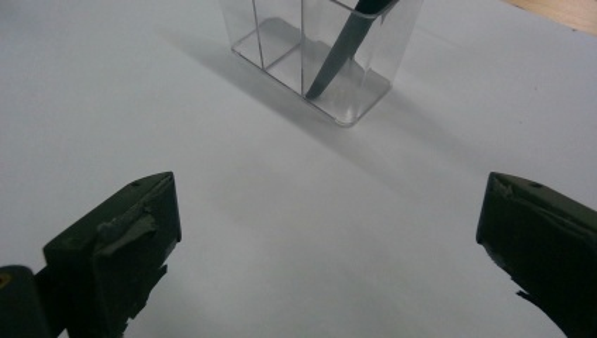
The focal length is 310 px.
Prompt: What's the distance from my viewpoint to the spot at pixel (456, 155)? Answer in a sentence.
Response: Relative to the camera, the spot at pixel (456, 155) sits at a depth of 20.5 centimetres.

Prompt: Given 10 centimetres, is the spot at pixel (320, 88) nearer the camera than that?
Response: no

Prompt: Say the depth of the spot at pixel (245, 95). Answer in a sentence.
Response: The spot at pixel (245, 95) is at a depth of 23.3 centimetres.

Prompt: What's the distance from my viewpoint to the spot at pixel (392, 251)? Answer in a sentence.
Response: Looking through the camera, the spot at pixel (392, 251) is about 17.5 centimetres away.

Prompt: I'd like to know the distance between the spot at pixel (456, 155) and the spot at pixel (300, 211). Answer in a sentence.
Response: The 3D distance between the spot at pixel (456, 155) and the spot at pixel (300, 211) comes to 11.2 centimetres.

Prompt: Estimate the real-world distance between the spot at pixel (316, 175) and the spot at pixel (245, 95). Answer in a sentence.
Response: Measured in 3D, the distance from the spot at pixel (316, 175) to the spot at pixel (245, 95) is 8.6 centimetres.

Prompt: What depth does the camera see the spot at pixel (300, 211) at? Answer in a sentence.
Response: From the viewpoint of this photo, the spot at pixel (300, 211) is 18.7 centimetres away.

